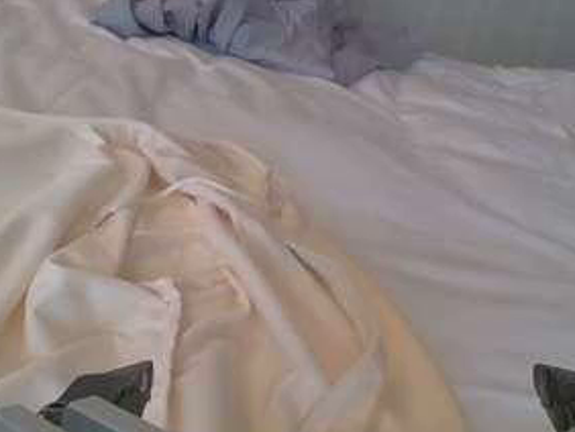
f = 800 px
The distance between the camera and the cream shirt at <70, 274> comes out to 18 inches.
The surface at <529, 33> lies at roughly 140 inches from the camera.
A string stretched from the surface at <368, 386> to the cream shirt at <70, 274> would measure 7 inches.
